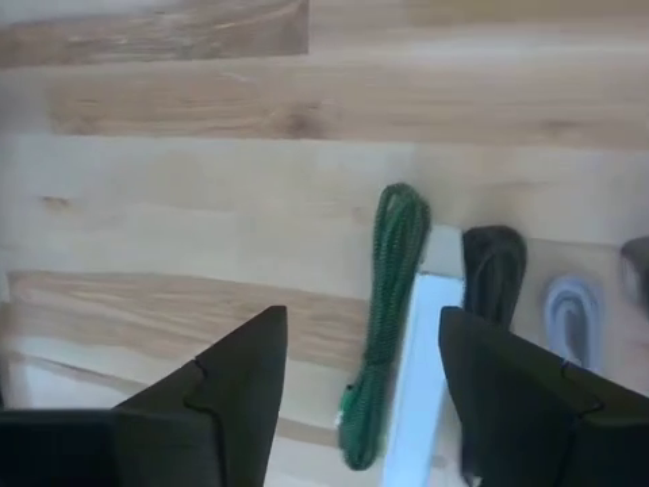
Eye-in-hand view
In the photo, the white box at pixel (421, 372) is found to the right of the gripper.
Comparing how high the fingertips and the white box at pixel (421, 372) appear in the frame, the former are higher.
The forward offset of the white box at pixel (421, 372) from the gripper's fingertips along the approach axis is 1.5in.
